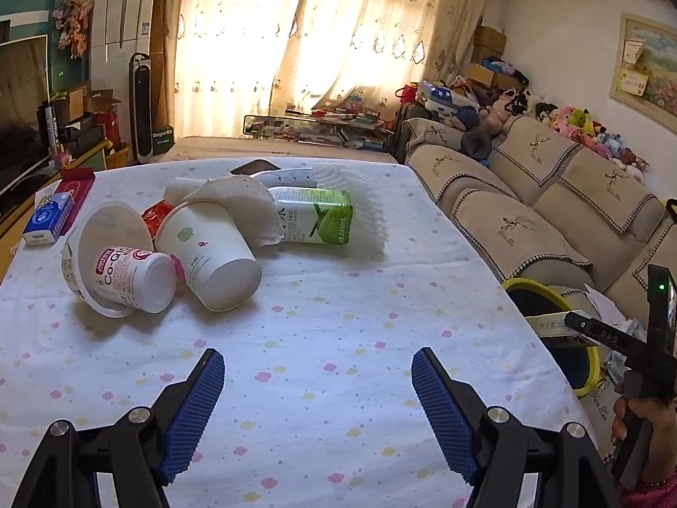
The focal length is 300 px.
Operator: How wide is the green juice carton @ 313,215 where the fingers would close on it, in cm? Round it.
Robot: Roughly 7 centimetres
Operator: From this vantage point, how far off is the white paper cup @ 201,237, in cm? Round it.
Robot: Roughly 22 centimetres
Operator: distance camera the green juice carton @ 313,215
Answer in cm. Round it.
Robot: Roughly 29 centimetres
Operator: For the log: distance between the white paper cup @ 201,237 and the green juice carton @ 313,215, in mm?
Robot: Roughly 117 millimetres
